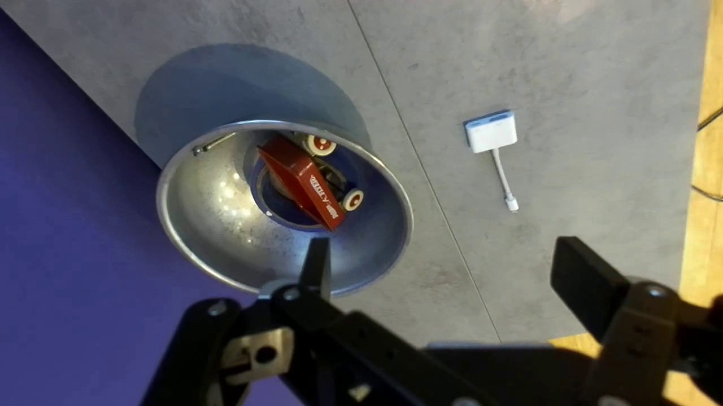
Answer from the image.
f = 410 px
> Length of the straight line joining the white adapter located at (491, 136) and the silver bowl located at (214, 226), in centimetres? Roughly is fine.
It comes to 25 centimetres.
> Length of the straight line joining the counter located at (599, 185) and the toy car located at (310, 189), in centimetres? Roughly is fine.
It comes to 27 centimetres.
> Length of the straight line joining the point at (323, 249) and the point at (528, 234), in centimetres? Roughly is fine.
It comes to 34 centimetres.
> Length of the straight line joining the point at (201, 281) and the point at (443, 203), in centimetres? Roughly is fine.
It comes to 25 centimetres.
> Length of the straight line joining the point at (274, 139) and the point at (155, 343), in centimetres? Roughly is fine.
It comes to 20 centimetres.
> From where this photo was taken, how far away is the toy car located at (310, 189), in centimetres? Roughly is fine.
I'd say 29 centimetres.
